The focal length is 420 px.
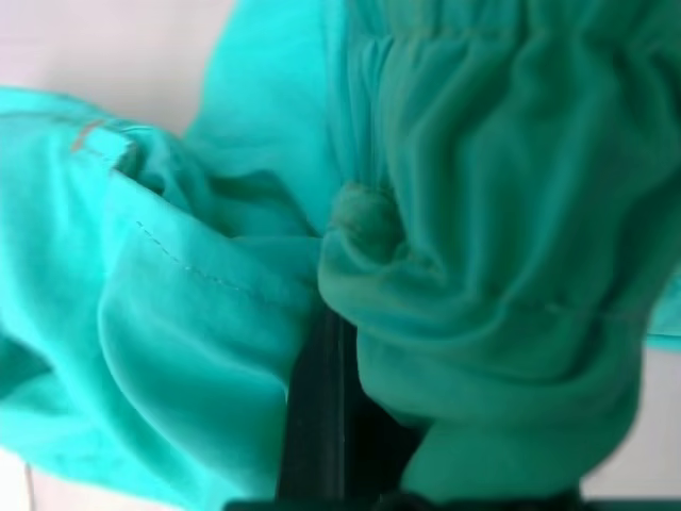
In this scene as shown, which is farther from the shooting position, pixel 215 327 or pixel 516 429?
pixel 215 327

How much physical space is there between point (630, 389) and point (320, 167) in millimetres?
76

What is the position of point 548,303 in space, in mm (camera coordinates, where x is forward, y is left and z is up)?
(58, -30, -7)

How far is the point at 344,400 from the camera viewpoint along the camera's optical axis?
0.198ft

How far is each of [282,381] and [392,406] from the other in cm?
2.3

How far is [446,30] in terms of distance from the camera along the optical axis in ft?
0.208

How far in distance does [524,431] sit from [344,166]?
0.205 ft

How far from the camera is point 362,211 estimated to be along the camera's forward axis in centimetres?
6.9

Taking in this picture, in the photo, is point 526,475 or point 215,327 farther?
point 215,327

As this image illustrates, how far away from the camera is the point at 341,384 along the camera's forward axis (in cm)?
6.2

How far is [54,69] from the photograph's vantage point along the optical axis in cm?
16.3

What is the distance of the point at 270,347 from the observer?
2.89 inches

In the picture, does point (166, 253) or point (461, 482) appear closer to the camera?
point (461, 482)

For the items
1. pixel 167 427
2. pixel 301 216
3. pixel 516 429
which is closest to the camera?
pixel 516 429

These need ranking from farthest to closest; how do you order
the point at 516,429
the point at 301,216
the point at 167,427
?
the point at 301,216, the point at 167,427, the point at 516,429

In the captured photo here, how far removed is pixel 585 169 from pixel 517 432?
40mm

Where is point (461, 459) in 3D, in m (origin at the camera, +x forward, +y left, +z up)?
(0.058, -0.017, -0.028)

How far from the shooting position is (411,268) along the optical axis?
0.062 meters

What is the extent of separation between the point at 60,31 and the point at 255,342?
167 millimetres

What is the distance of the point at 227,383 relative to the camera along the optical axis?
0.077 metres

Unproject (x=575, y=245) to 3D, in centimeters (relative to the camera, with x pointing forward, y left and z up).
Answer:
(6.1, -3.5, 0.2)

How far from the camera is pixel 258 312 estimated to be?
7.7cm
